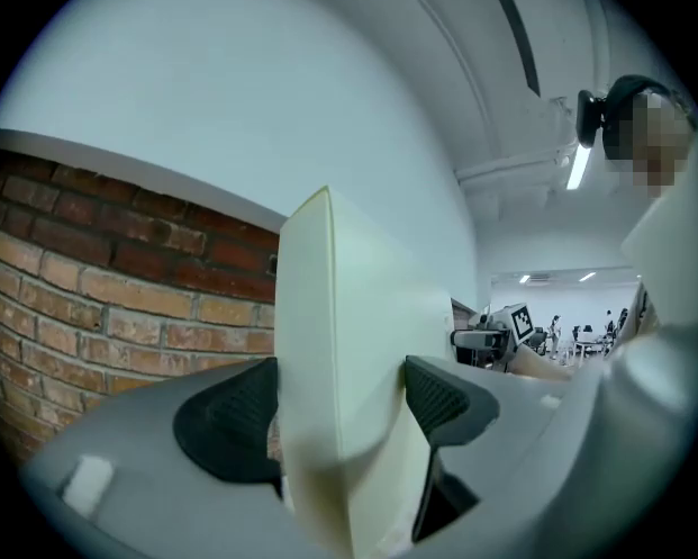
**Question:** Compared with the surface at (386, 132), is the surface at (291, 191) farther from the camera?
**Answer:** No.

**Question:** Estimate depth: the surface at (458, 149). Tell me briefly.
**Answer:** The surface at (458, 149) sits about 57.6 in away.

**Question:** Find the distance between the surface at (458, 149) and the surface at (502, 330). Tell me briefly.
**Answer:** The distance is about 87.9 in.

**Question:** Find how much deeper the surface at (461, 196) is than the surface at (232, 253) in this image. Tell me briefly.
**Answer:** My estimate is 55.3 in.

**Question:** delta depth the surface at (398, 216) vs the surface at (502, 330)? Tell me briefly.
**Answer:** Around 9.8 in, I think.

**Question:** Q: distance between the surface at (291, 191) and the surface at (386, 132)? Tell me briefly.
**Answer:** approx 19.5 in

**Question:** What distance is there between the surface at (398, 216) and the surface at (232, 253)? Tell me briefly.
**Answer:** I get 17.9 in.

